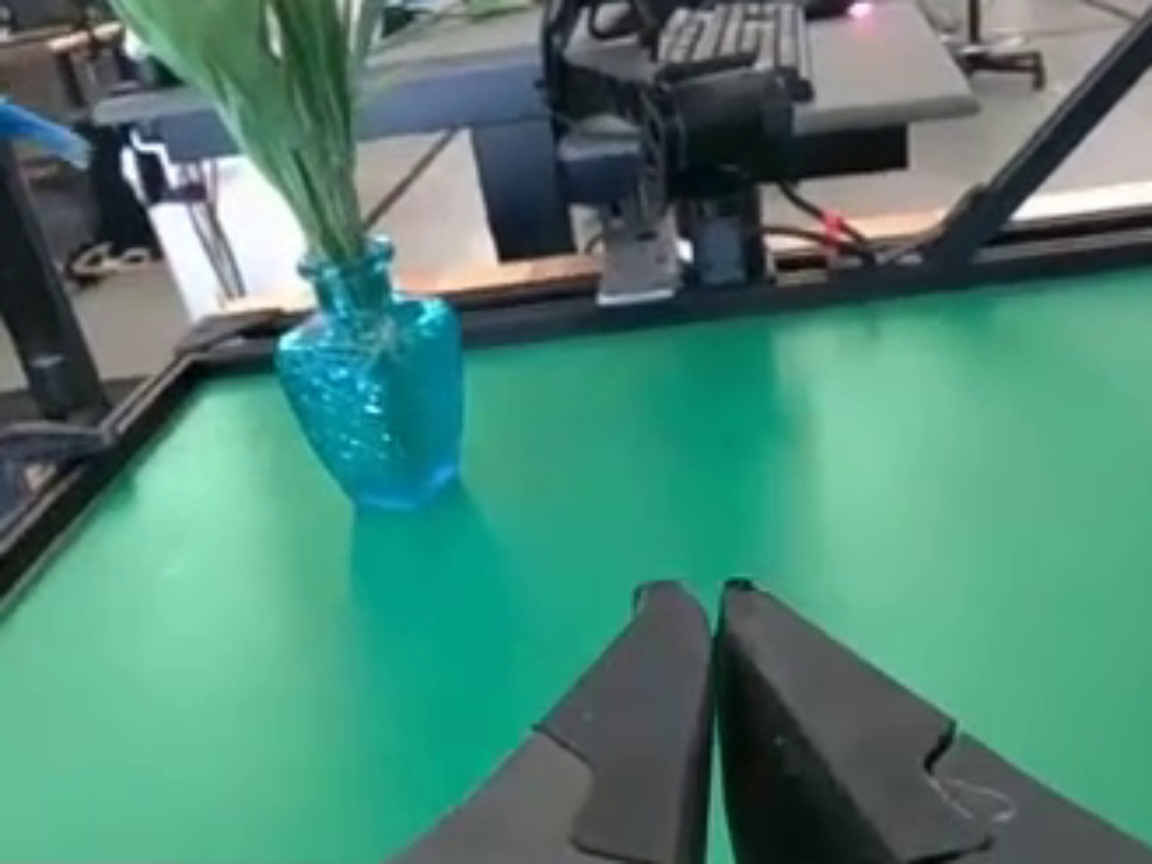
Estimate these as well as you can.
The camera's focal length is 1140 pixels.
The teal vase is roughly 0.083 m across.
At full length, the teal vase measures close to 0.131 m.
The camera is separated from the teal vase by 0.511 m.
